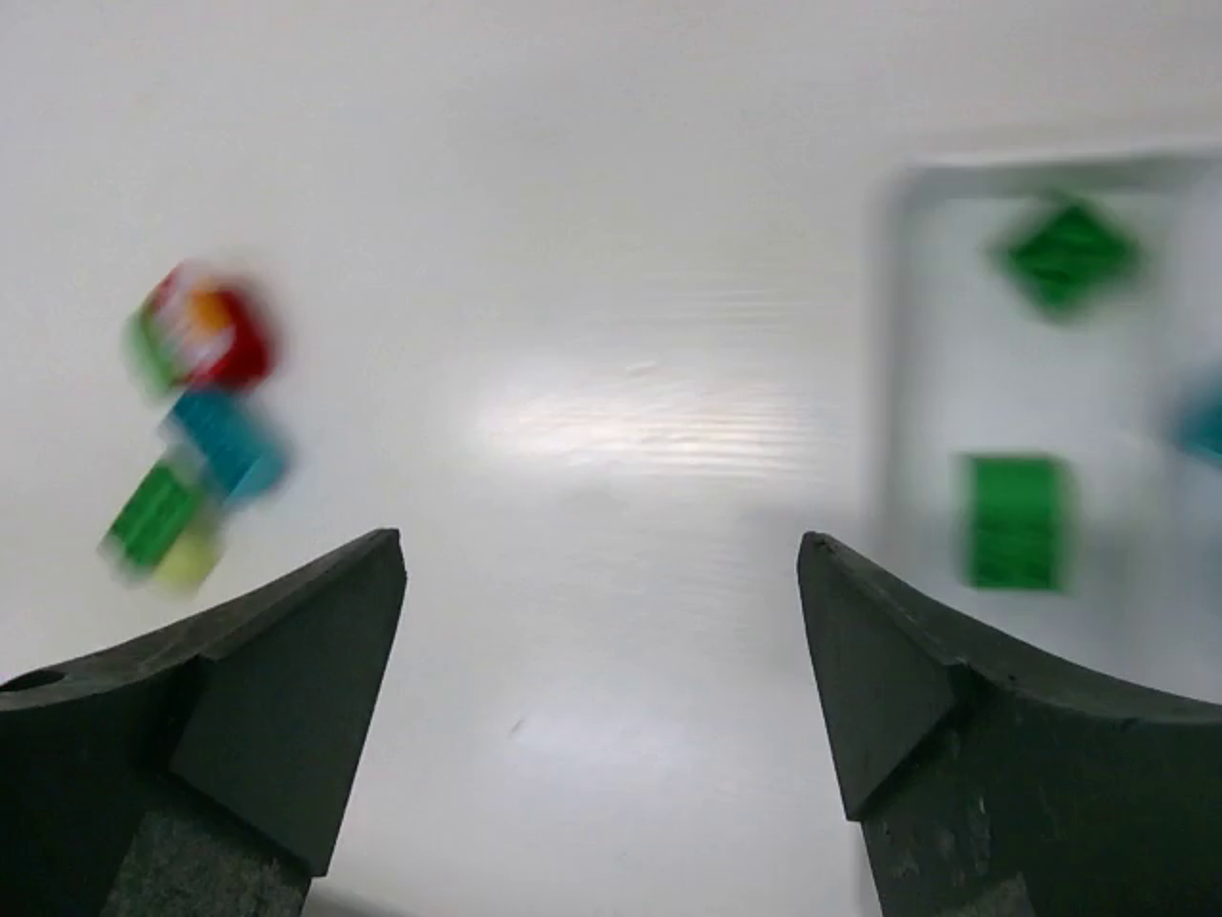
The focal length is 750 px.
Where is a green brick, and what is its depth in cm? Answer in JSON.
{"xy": [1016, 491], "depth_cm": 26.5}
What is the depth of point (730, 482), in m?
0.307
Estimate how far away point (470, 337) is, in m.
0.346
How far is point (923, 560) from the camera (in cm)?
28.1
